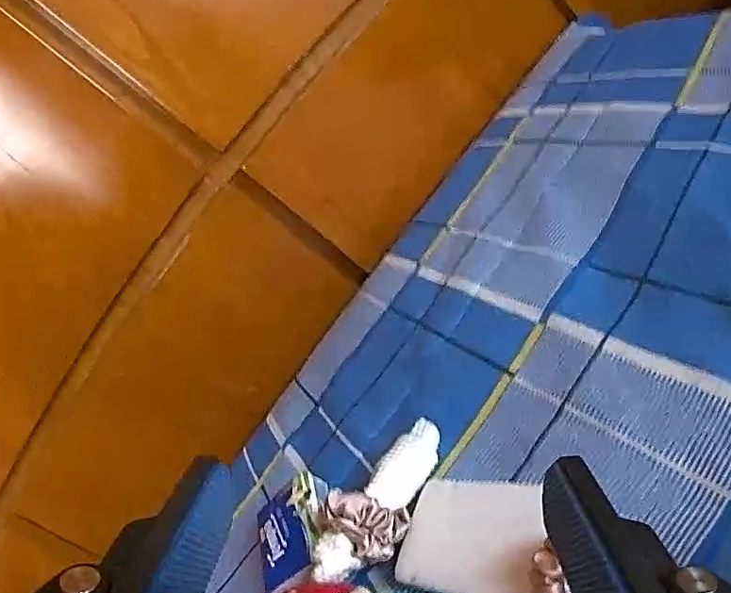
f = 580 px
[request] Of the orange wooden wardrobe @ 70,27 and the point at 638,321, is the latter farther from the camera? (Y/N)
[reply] N
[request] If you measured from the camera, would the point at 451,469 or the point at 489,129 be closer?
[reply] The point at 451,469
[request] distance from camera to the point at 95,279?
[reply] Approx. 45 centimeters
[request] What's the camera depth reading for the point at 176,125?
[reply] Approx. 45 centimeters
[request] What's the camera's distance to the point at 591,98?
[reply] Approx. 42 centimeters
